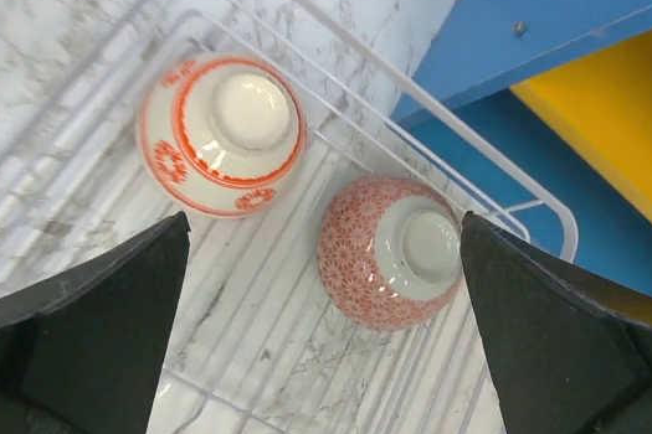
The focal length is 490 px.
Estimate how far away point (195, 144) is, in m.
0.278
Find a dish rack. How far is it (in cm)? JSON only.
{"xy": [270, 373], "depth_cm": 34.0}
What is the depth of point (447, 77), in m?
0.365
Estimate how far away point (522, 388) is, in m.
0.104
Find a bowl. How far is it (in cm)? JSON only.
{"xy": [222, 129], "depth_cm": 27.2}
